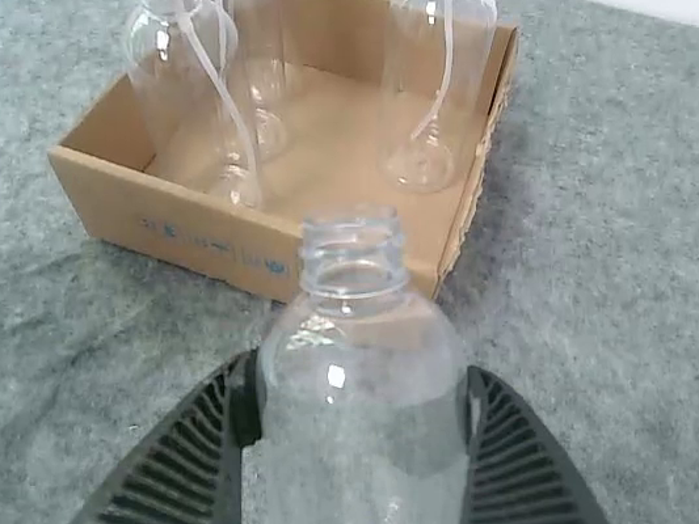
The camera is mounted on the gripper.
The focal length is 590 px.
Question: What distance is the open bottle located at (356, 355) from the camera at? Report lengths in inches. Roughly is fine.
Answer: 5

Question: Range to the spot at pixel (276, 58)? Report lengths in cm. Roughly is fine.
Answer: 31

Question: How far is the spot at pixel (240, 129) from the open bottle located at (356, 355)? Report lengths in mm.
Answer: 162

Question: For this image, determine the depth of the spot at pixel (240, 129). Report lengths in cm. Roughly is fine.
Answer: 25

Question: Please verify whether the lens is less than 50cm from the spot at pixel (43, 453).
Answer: Yes.

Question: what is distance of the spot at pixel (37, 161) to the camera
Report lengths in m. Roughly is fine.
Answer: 0.30

